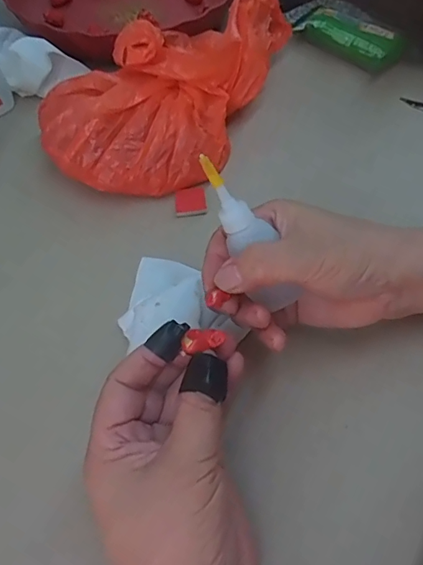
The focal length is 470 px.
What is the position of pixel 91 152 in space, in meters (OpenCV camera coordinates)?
(-0.088, -0.096, 0.338)

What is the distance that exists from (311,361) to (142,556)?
0.486ft

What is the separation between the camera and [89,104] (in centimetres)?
34.6

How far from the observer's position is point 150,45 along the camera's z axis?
0.352 meters

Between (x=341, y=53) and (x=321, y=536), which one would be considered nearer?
(x=321, y=536)

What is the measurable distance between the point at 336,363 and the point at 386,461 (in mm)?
61

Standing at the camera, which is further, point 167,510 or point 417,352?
point 417,352

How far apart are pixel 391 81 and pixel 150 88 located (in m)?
0.230

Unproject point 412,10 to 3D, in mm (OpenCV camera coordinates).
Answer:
(183, -248, 401)

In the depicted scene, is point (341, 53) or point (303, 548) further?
point (341, 53)

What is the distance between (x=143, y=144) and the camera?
0.344 m

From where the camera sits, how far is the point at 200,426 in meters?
0.206

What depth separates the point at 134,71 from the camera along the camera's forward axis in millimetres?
366

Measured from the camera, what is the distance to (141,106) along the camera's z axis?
350mm

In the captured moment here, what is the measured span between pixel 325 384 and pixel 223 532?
0.404 ft

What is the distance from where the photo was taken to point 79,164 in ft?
1.116

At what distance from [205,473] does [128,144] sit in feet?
0.789

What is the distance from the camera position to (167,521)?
0.191m

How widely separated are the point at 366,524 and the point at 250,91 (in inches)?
12.53

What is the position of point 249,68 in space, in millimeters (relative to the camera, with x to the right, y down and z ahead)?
(32, -175, 368)

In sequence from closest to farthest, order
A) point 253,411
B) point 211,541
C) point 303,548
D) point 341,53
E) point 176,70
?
point 211,541, point 303,548, point 253,411, point 176,70, point 341,53

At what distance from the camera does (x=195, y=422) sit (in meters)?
0.206

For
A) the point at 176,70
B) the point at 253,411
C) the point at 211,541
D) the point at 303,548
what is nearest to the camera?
the point at 211,541
